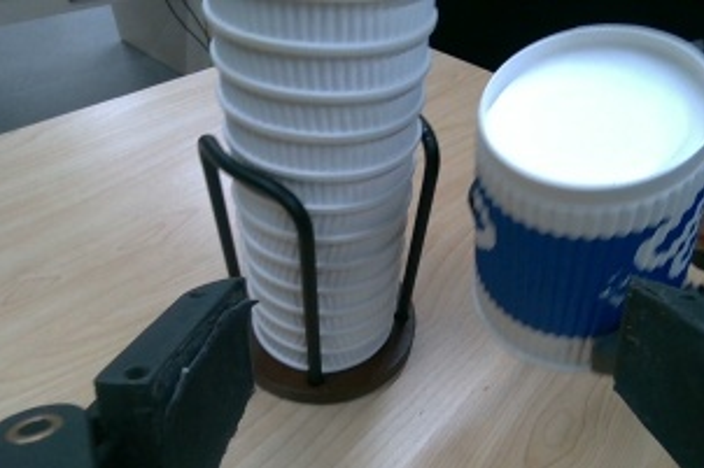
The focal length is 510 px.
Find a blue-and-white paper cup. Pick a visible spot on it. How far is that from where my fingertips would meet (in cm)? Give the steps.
Where the fingertips would meet: pixel (423, 313), depth ≈ 11.4 cm
Blue-and-white paper cup: pixel (600, 103), depth ≈ 13.4 cm
Ahead = object depth − fingertip depth = 13.4 − 11.4 = 2.0 cm
Right of the fingertips ≈ 4.9 cm
Down from the fingertips ≈ -5.4 cm
Total distance = √(ahead² + right² + down²) = √(2.0² + 4.9² + (-5.4)²) = 7.6 cm
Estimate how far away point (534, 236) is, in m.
0.137
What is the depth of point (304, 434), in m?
0.250
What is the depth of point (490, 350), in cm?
29.7
